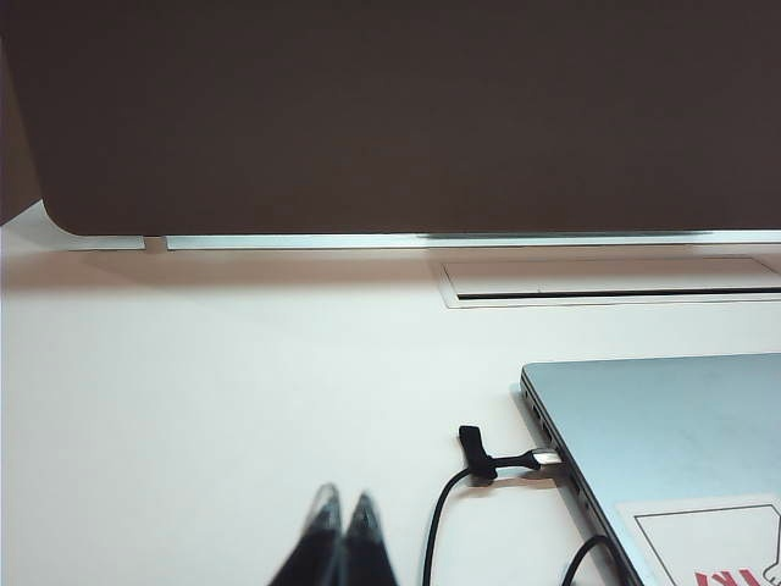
Estimate the sideways and vertical offset of the paper-like white sticker from the gripper's line of sight. Answer in centimeters.
Right: 15.2 centimetres, then down: 15.5 centimetres
do i go right to grab the laptop?
Yes
What advance is still needed to bring the fingertips level with the paper-like white sticker? Answer in centimeters.
Approximately 11.3 centimetres
Forward gap along the gripper's axis between gripper tips and the laptop? Answer in centimeters.
Approximately 19.2 centimetres
